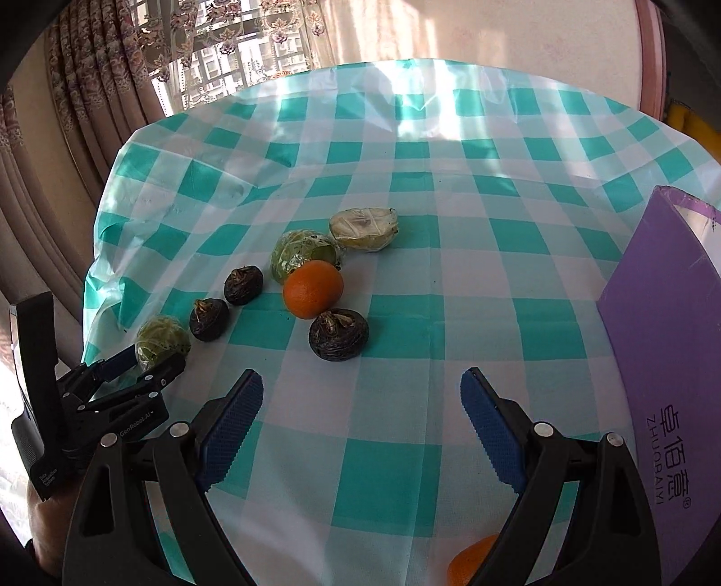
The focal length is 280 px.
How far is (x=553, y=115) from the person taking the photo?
32.6 centimetres

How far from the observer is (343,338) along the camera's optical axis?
17.2 cm

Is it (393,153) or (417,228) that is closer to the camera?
(417,228)

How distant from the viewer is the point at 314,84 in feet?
1.346

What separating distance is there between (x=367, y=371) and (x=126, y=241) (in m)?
0.384

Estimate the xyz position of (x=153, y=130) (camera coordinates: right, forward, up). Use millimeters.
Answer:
(-328, 280, 266)

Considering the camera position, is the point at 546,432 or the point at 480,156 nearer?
the point at 546,432

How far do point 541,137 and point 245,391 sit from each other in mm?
529

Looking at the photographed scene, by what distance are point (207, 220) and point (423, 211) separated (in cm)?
30.5

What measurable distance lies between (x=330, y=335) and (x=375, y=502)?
0.106 metres

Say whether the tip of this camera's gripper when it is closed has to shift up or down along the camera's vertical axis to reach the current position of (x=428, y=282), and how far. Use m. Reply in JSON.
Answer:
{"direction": "up", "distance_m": 0.050}

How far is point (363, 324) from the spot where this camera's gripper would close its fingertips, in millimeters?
55

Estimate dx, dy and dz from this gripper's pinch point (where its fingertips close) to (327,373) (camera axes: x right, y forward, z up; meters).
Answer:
(-0.025, 0.051, -0.013)

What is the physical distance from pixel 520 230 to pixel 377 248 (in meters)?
0.155

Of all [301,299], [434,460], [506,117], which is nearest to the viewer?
[434,460]

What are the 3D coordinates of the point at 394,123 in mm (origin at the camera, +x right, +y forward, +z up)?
(57, 425, 316)

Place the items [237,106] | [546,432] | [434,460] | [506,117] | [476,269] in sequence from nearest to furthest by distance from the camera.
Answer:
[546,432]
[434,460]
[476,269]
[506,117]
[237,106]

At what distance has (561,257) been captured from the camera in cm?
21.7

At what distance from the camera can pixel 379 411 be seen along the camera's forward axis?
159 millimetres

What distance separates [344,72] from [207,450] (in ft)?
1.879

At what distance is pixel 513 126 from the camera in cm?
36.2

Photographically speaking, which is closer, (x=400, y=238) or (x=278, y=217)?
(x=400, y=238)

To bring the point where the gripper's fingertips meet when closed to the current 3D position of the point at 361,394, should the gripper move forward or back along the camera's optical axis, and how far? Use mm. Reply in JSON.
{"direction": "forward", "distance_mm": 39}

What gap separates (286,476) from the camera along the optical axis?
0.137m

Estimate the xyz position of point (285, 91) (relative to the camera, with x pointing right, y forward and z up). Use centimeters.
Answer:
(-15.4, 42.2, 41.3)

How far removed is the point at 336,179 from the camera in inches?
14.61

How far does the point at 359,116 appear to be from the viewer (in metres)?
0.426
